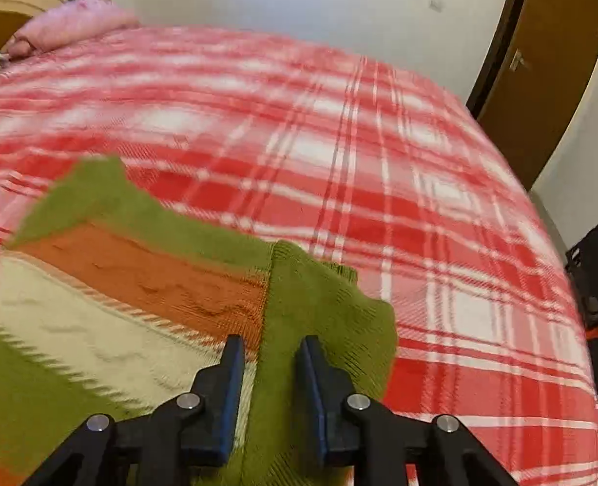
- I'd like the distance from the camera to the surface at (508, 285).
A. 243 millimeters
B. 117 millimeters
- A
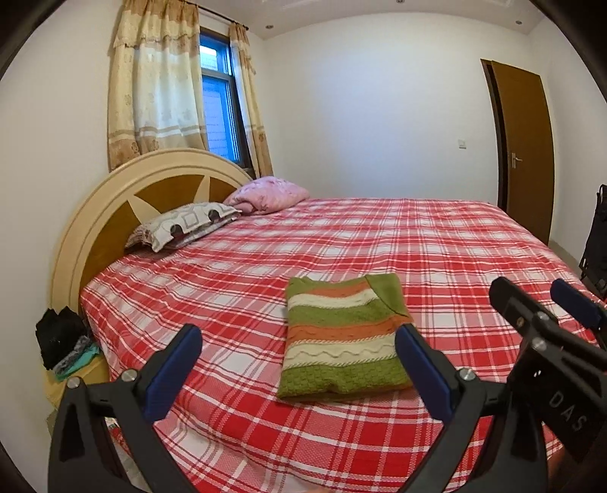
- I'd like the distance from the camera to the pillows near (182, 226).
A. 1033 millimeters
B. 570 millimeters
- A
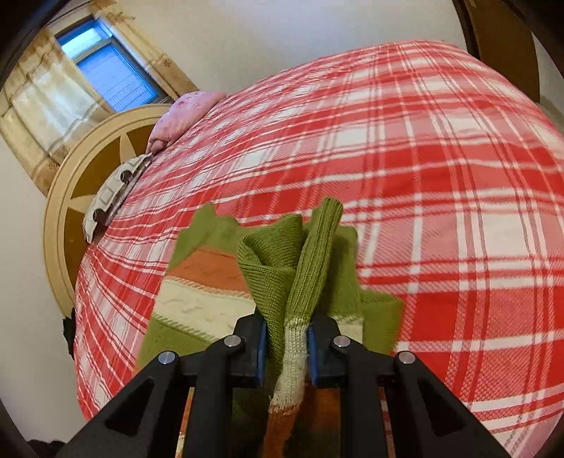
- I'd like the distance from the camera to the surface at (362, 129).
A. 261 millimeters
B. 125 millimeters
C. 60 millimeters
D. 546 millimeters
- A
